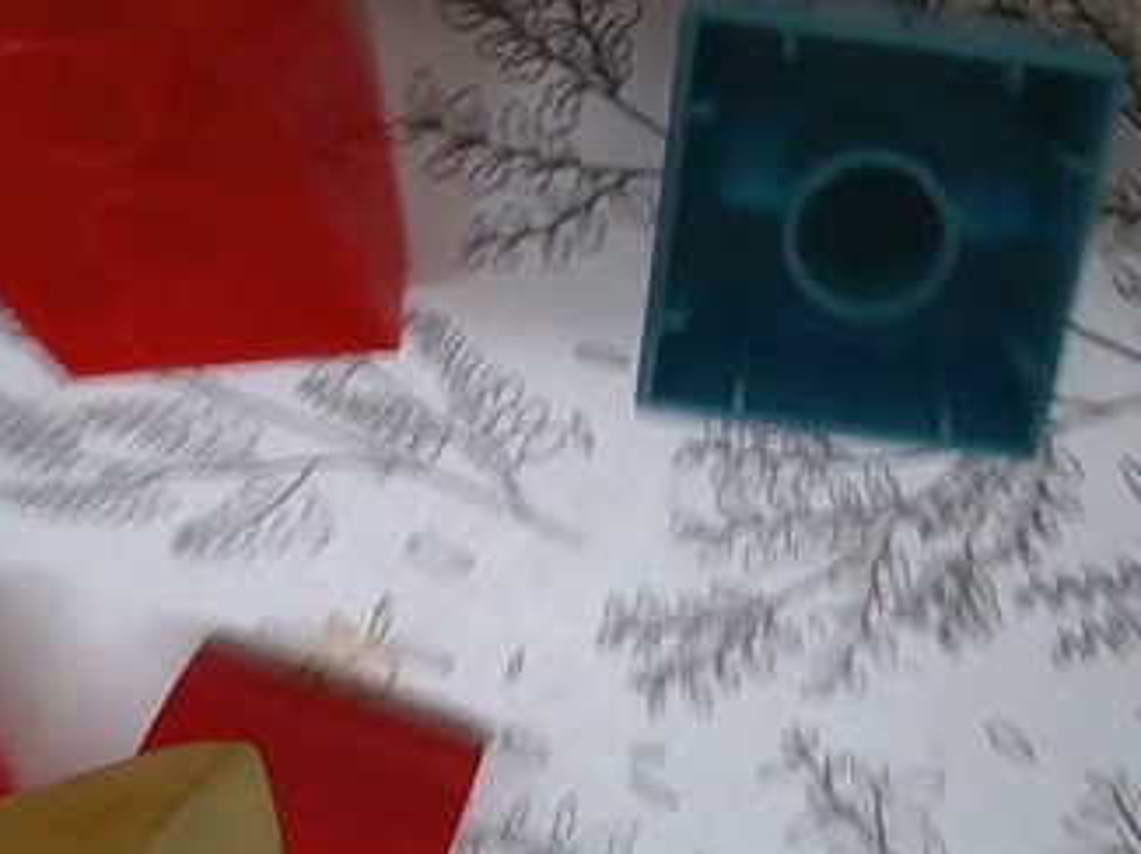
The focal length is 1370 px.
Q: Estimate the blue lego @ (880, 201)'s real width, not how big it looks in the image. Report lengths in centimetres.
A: 3.2 centimetres
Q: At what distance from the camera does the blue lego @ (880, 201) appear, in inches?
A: 4.2 inches
